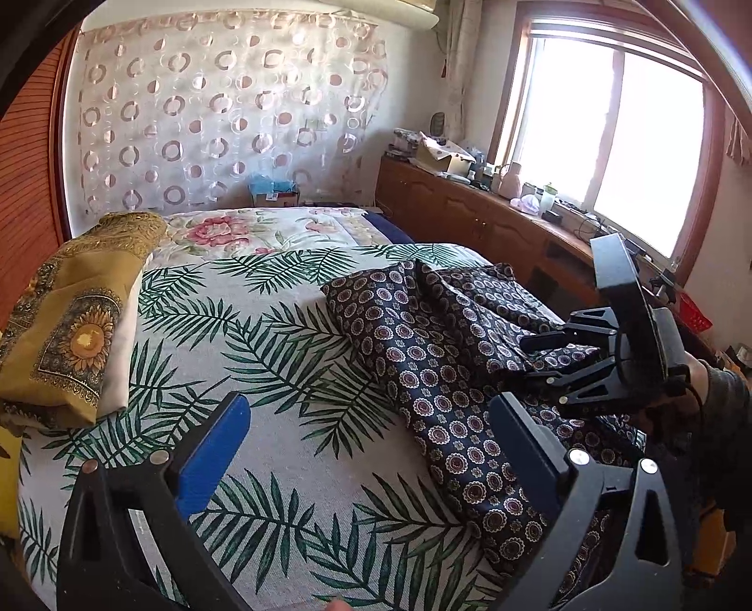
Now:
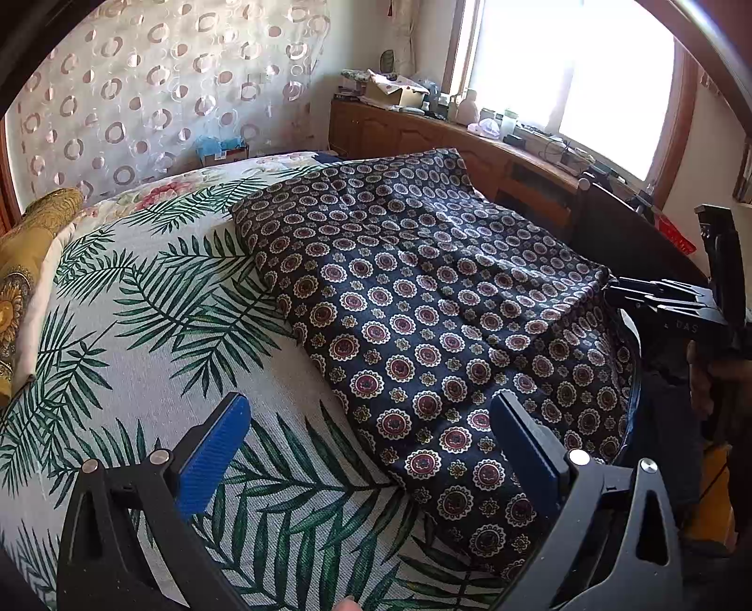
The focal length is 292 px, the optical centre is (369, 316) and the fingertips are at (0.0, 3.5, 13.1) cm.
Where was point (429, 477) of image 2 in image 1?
[497, 531]
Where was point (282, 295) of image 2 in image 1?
[390, 382]
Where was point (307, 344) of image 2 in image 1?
[410, 427]
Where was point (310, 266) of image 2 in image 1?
[412, 367]
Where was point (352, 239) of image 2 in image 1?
[440, 346]
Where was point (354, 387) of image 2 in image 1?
[448, 464]
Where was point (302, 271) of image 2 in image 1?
[406, 367]
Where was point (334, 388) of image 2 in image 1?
[433, 464]
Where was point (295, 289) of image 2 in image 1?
[401, 378]
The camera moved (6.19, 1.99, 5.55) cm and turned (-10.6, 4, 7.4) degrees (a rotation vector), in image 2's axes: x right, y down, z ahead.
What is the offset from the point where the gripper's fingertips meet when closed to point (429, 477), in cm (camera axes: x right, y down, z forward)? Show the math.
Same point in image 1: (497, 531)
Lens distortion: too large to triangulate
Depth ≈ 10.8 cm
Right of the camera ≈ 2.5 cm
Down from the camera ≈ 6.8 cm
From the fingertips = (right, down, depth) − fingertips = (2.5, 6.8, 10.8) − (0.0, 3.5, 13.1) = (2.5, 3.3, -2.3) cm
Is that point where the fingertips would close? no
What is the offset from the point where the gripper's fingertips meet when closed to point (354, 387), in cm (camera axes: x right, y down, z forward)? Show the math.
Same point in image 1: (448, 464)
Lens distortion: too large to triangulate
Depth ≈ 13.6 cm
Right of the camera = (x − centre x) × depth / focal length = (354 − 369) × 13.6 / 292 = -0.7 cm
Down from the camera = (y − centre y) × depth / focal length = (387 − 316) × 13.6 / 292 = 3.3 cm
From the fingertips = (right, down, depth) − fingertips = (-0.7, 3.3, 13.6) − (0.0, 3.5, 13.1) = (-0.7, -0.2, 0.5) cm
Is that point where the fingertips would close? maybe
